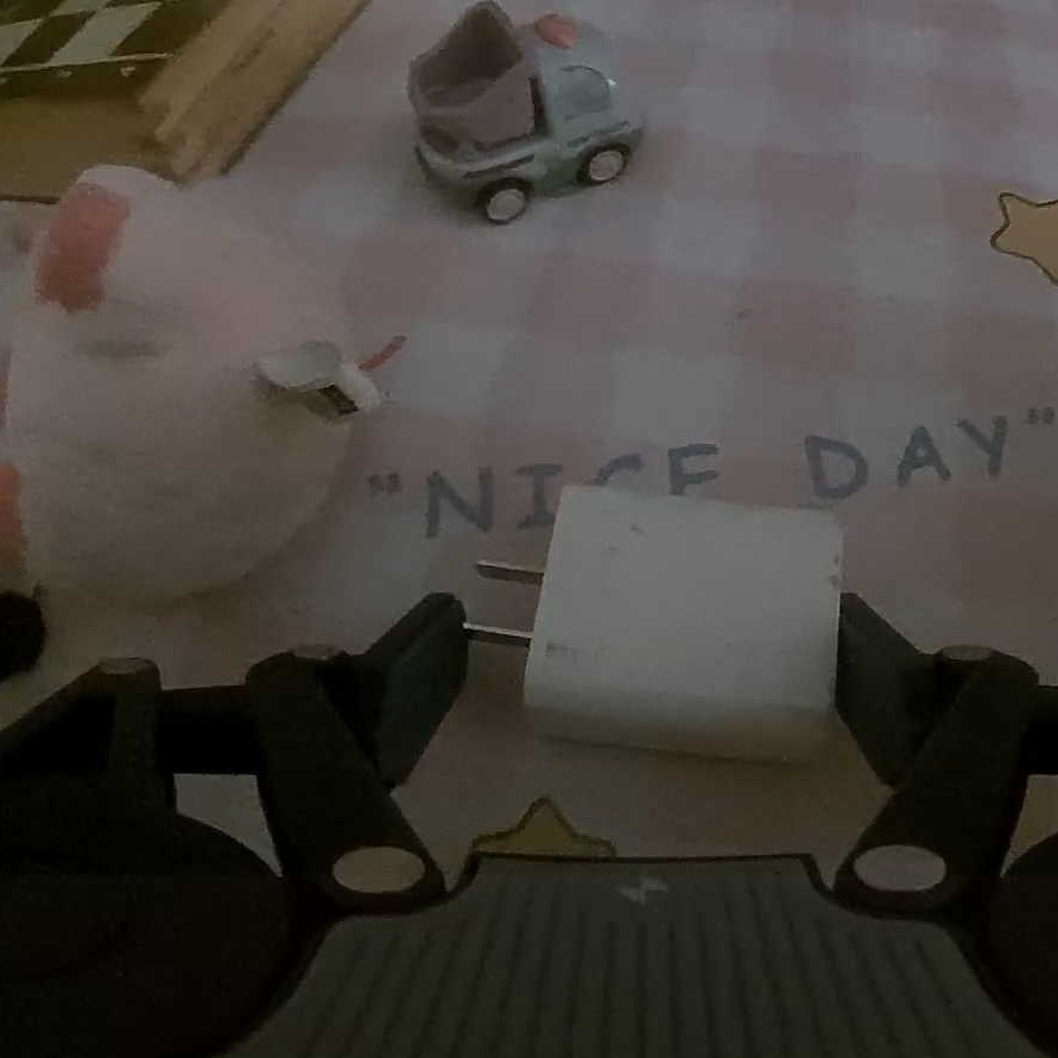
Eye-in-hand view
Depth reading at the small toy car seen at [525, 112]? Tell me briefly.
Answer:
Estimated at 21.5 cm.
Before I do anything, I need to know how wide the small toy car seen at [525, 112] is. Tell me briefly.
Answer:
I'd say 5.5 cm.
